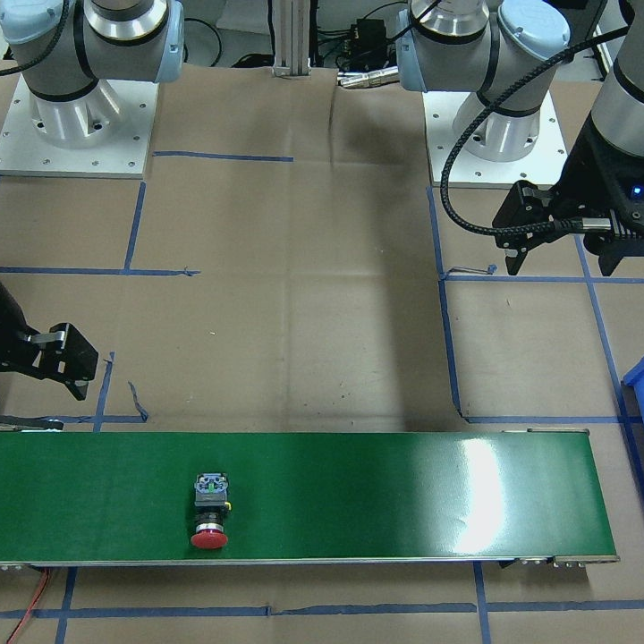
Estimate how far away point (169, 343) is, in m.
0.907
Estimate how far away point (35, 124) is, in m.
1.059
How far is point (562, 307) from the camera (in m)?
0.971
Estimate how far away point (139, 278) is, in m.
0.957
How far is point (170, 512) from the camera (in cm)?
72.0
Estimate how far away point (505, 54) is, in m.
0.940
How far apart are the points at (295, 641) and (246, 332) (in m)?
0.418
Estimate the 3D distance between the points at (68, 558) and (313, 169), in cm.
71.4
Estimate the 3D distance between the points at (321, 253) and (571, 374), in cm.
42.0
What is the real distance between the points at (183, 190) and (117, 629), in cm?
66.6
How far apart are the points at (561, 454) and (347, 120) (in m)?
0.696
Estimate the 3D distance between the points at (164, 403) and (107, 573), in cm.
22.5
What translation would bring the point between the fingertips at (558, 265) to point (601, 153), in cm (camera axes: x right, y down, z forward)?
-2.2, -6.6, -14.9
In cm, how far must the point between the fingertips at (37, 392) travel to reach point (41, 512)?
18.1
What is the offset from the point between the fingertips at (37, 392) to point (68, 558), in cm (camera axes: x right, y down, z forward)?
0.2, 19.0, 6.8
